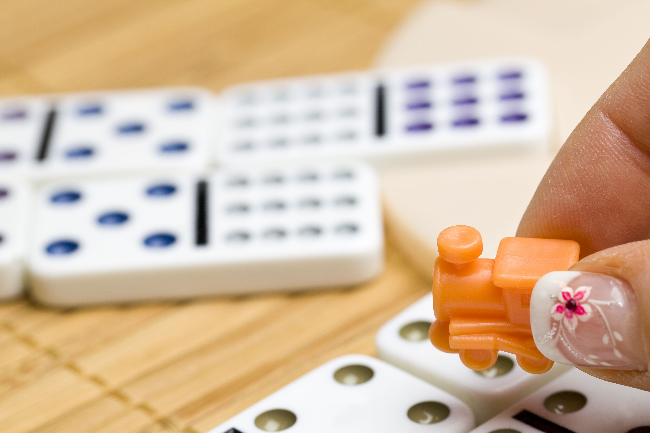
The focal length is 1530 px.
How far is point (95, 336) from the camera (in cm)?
26.3
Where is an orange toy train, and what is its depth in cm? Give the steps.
Position in the image: (492, 295)
Endpoints: (463, 362), (519, 238)
Span in the image = √((519 - 463)² + (362 - 238)²) = 136 px
True span ≈ 1.9 cm
Distance from the camera = focal length · true span / span in the image = 1530 · 1.9 / 136 = 21.4 cm
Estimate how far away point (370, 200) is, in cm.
28.4
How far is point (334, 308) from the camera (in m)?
0.268
